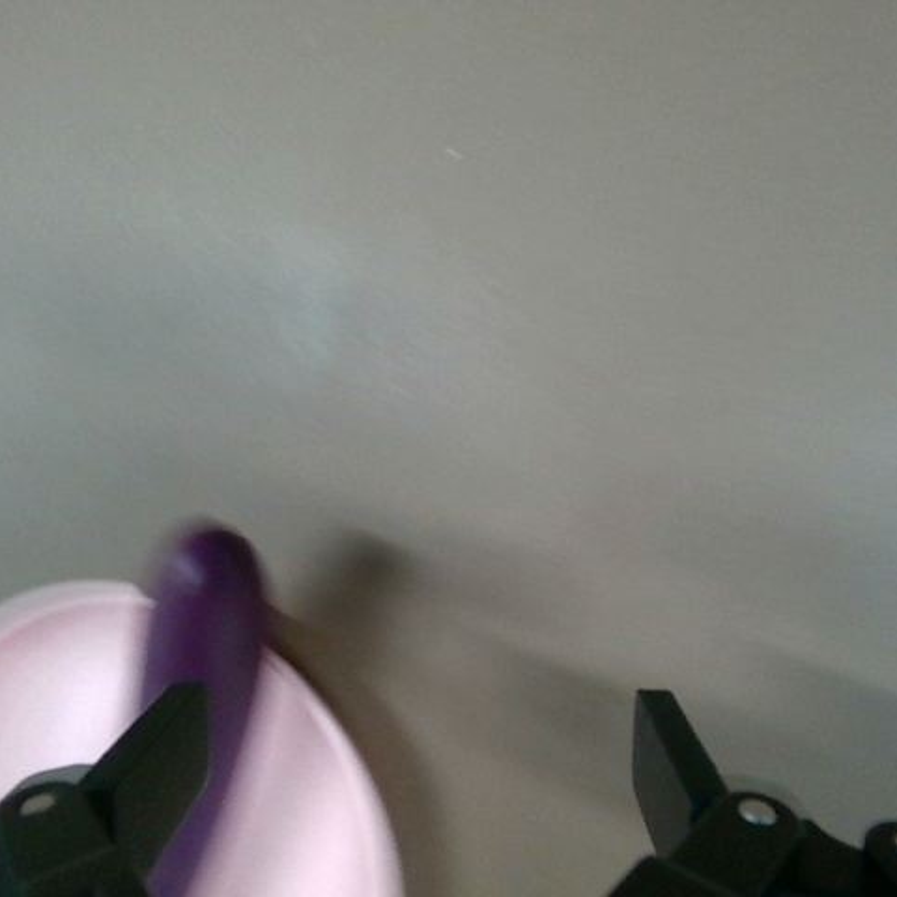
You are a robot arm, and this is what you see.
To extend this photo's scene beyond the purple eggplant seen at (x=208, y=653), continuing away from the gripper, should I add canvas on the right or left edge?
left

Suppose a half-photo thumbnail must exclude the purple eggplant seen at (x=208, y=653). Which half, left or right, should it show?
right

